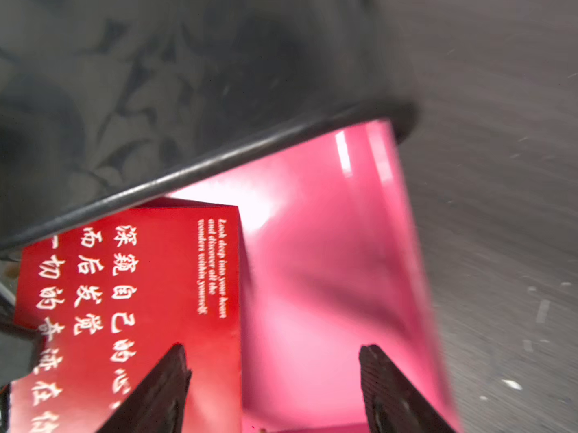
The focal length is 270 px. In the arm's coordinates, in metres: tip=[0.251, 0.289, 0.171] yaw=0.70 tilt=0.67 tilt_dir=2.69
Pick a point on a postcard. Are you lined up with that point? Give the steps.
Postcard: at (140, 292)
Spot straight below the gripper: (336, 287)
Offset right in the picture: about -0.083 m
Offset up in the picture: about 0.012 m
Picture right, in the arm's axes = (cos(yaw), sin(yaw)) = (cos(0.70), sin(0.70)) = (0.765, 0.644)
Picture up, in the arm's axes = (-sin(yaw), cos(yaw)) = (-0.644, 0.765)
Move = offset right * picture right + offset up * picture up = -0.083 * (0.765, 0.644) + 0.012 * (-0.644, 0.765) = (-0.071, -0.044) m
New position = tip + move = (0.251, 0.289) + (-0.071, -0.044) = (0.180, 0.245) m
Distance to move = sqrt((-0.071)^2 + (-0.044)^2) = 0.084 m
Lined up (within 0.02 m)? 0.084 >= 0.02, so no
